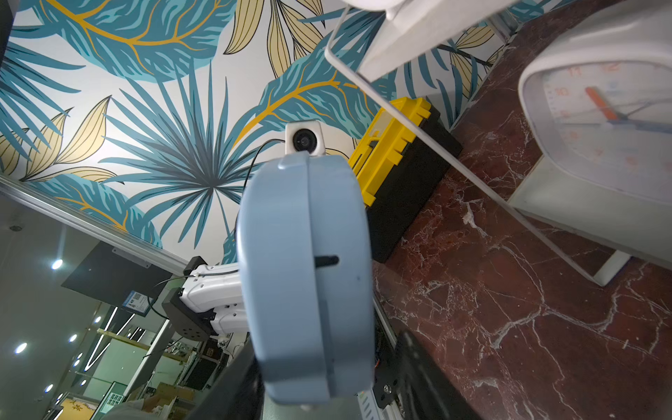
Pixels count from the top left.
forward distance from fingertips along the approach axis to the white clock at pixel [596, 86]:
8 centimetres
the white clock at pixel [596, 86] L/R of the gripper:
right
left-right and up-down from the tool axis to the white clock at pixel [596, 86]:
right 14 centimetres; up 9 centimetres
